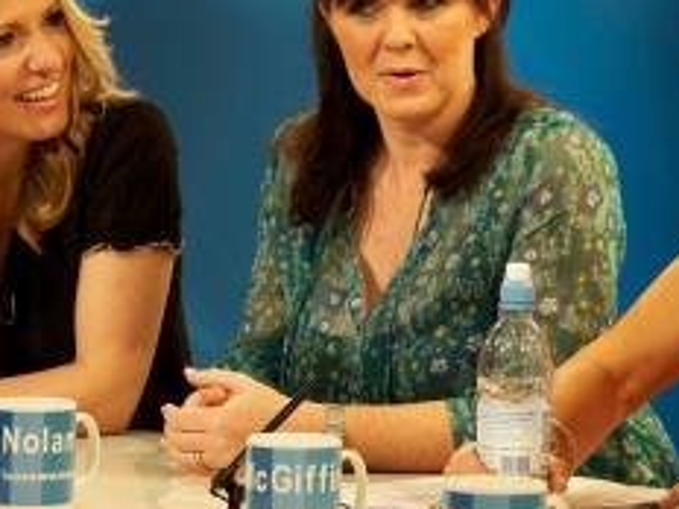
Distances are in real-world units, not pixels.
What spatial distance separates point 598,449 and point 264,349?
50 cm

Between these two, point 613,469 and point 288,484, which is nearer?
point 288,484

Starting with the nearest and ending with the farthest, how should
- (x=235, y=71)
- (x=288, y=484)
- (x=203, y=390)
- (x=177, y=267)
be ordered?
(x=288, y=484) → (x=203, y=390) → (x=177, y=267) → (x=235, y=71)

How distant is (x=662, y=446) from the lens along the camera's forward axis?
3356 mm

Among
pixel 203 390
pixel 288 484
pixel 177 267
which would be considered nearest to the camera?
pixel 288 484

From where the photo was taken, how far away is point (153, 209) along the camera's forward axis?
355 centimetres

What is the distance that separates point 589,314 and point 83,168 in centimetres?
78

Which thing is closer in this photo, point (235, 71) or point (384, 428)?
point (384, 428)

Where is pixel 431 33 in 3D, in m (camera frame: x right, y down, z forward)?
(0.11, -0.27, 3.27)

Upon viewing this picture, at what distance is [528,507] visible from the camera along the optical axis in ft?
7.17

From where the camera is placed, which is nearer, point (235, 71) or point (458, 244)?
point (458, 244)

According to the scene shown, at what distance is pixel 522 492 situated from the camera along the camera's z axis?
219cm

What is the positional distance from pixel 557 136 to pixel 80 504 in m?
0.88

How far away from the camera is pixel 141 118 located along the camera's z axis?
12.0 feet

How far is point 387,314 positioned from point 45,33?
651 mm

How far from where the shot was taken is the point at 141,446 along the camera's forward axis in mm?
3249

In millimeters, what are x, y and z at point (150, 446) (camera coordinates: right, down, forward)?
(-228, 232, 3250)

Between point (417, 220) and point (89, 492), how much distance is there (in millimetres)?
726

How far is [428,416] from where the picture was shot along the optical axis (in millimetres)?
3055

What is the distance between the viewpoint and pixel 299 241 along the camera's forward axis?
3.48m

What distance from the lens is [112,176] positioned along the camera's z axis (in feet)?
11.7

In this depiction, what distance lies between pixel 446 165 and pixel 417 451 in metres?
0.46

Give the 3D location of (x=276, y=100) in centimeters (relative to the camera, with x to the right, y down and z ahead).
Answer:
(-11, -28, 478)
